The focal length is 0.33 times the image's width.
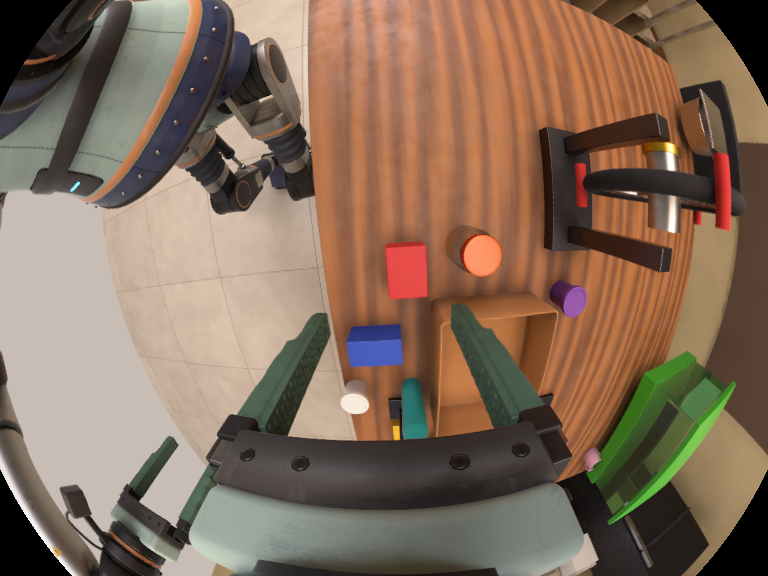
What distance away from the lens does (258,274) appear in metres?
1.224

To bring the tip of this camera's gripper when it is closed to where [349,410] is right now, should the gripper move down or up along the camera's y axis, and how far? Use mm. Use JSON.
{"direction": "down", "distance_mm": 223}

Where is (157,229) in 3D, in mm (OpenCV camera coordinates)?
(-1444, -373, 1150)

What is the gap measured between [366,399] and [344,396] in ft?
0.139

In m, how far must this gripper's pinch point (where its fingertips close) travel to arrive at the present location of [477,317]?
0.225

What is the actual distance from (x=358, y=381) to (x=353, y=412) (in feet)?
0.215

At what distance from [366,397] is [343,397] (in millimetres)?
44

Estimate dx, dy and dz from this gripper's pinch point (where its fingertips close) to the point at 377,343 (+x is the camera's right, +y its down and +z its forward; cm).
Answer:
(-1.4, 6.8, 23.8)

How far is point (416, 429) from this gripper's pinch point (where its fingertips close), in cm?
28.6

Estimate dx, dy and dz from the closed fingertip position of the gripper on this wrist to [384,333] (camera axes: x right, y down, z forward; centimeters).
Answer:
(-0.3, 5.5, 25.9)

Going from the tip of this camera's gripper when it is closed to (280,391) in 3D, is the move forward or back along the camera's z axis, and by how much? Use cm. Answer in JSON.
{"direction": "back", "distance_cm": 7.7}

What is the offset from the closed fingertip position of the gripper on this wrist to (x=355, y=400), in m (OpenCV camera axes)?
(-0.059, 0.196, 0.293)

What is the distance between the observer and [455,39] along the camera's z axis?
292 mm

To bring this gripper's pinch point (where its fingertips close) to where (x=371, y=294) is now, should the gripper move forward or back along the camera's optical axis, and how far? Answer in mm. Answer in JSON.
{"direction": "forward", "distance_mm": 277}

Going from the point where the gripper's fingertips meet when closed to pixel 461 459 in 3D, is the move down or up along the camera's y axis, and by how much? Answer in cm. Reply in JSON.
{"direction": "down", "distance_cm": 1.7}

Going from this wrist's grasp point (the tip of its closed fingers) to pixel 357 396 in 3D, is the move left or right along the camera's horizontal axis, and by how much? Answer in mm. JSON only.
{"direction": "left", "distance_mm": 54}

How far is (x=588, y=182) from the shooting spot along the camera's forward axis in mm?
200

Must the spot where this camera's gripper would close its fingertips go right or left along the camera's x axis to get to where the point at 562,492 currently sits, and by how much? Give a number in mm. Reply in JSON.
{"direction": "right", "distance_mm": 33}

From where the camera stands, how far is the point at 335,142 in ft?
1.199

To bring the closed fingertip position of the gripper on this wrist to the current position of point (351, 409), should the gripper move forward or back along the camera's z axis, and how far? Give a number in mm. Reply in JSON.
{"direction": "forward", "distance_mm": 301}
